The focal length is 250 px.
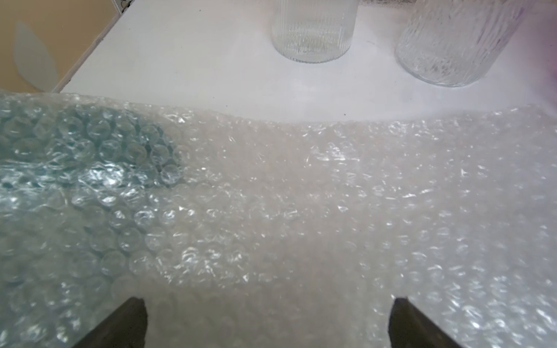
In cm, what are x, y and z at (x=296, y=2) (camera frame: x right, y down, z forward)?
(1.6, -15.2, 23.1)

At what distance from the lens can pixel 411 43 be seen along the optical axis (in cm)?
24.8

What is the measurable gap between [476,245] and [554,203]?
0.229 ft

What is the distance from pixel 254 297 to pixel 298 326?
1.07 inches

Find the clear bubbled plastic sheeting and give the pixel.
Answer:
(296, 199)

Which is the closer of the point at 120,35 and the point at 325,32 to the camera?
the point at 325,32

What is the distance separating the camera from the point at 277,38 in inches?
10.53

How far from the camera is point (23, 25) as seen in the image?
24.5cm

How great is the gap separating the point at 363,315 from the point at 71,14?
1.391ft

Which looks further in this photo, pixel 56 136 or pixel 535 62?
pixel 535 62

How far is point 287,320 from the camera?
0.136 meters

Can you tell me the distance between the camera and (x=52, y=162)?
113mm

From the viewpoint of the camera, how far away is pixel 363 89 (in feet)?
0.796

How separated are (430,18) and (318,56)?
102 mm

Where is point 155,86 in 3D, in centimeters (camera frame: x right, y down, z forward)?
(-12.3, -8.2, 23.8)

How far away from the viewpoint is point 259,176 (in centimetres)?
17.1

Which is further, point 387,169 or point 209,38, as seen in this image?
point 209,38

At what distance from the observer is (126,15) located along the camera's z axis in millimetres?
317
